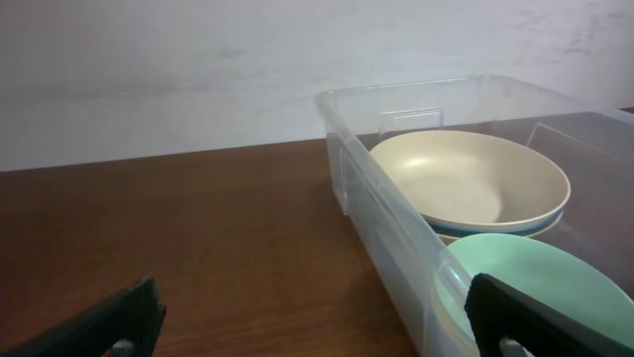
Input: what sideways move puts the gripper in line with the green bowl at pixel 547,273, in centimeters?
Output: 17.9 centimeters right or so.
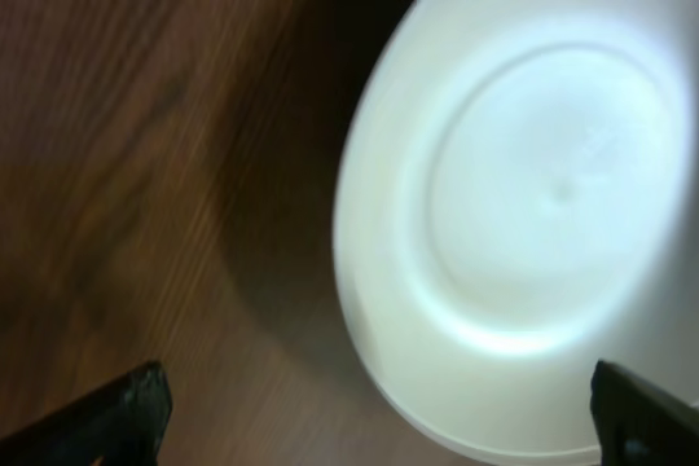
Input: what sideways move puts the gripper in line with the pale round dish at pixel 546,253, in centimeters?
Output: 7.9 centimeters right or so.
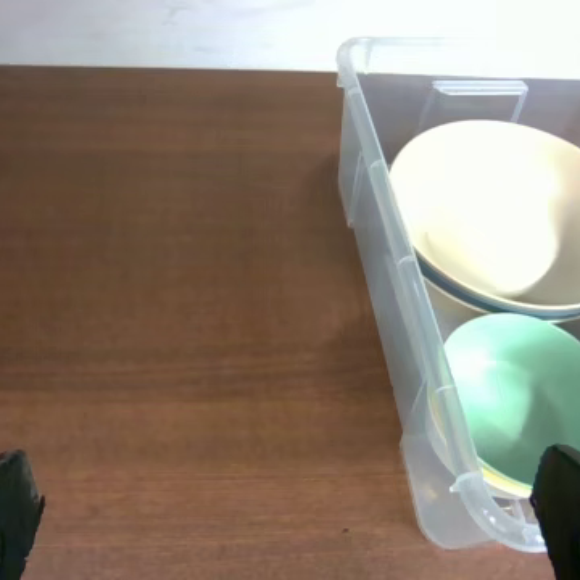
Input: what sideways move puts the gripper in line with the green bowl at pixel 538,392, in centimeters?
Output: 17.7 centimeters right or so.
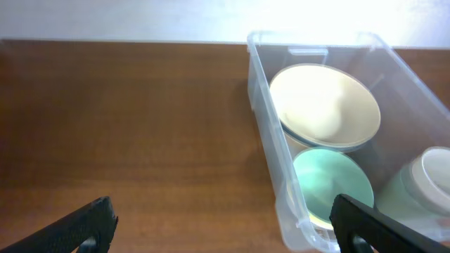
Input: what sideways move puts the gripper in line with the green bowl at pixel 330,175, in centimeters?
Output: 17.5 centimeters right or so.
